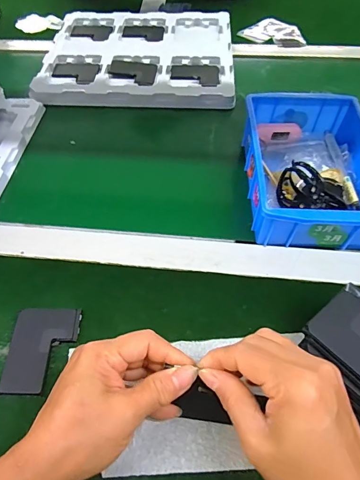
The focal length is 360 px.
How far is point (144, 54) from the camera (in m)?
0.616
